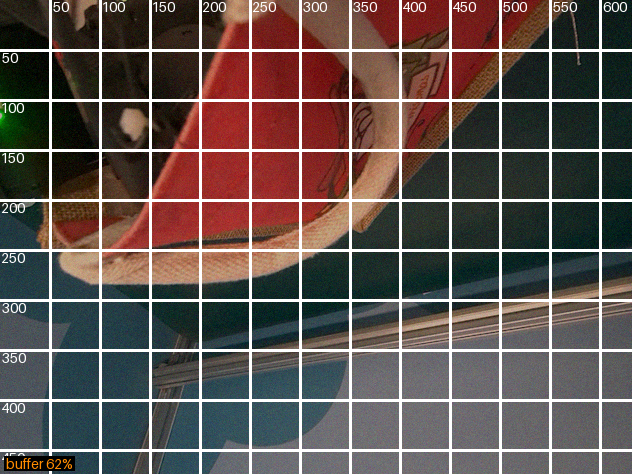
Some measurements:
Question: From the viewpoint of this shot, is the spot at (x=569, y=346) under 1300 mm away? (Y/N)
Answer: Y

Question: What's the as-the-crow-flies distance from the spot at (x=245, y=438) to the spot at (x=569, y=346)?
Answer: Best guess: 519 mm.

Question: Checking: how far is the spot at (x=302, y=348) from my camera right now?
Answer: Depth: 670 mm.

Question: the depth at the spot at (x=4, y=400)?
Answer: The depth is 581 mm.

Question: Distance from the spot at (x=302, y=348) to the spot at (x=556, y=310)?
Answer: I'd say 371 mm.

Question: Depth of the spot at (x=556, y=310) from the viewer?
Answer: Its depth is about 501 mm.

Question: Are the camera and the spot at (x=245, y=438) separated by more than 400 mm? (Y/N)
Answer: Y

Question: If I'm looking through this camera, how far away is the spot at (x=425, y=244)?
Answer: It's roughly 542 mm from the lens.

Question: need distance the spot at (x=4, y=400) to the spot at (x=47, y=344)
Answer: That's roughly 98 mm.

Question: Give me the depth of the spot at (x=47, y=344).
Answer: I'd estimate 652 mm.

